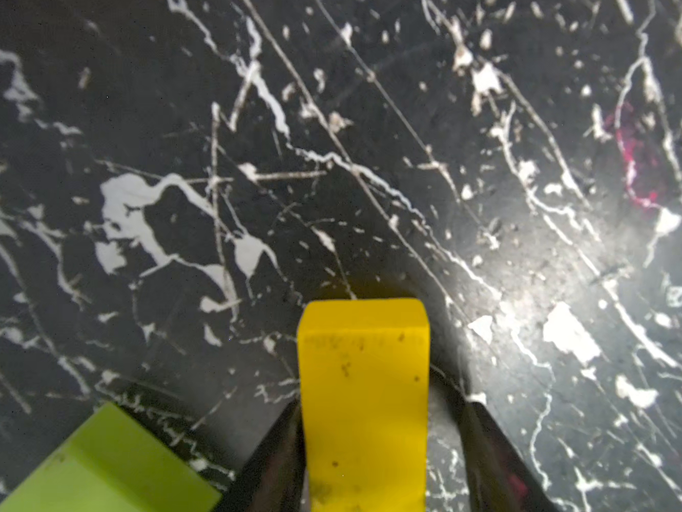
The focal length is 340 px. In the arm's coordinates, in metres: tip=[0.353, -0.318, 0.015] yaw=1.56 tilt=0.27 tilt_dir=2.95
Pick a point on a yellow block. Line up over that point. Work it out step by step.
Yellow block: at (362, 406)
Going straight down, the gripper lands at: (391, 422)
Gap right in the picture ≈ -0.007 m
Gap up in the picture ≈ 0.015 m
Picture right, in the arm's axes = (cos(yaw), sin(yaw)) = (cos(1.56), sin(1.56)) = (0.011, 1.000)
Picture up, in the arm's axes = (-sin(yaw), cos(yaw)) = (-1.000, 0.011)
Move = gap right · picture right + gap up · picture up = -0.007 · (0.011, 1.000) + 0.015 · (-1.000, 0.011) = (-0.015, -0.007) m
Target = tip + move = (0.353, -0.318) + (-0.015, -0.007) = (0.338, -0.325) m
Length of the move = √((-0.015)² + (-0.007)²) = 0.017 m
Lined up before the move (within 0.02 m)? 0.017 < 0.02, so yes
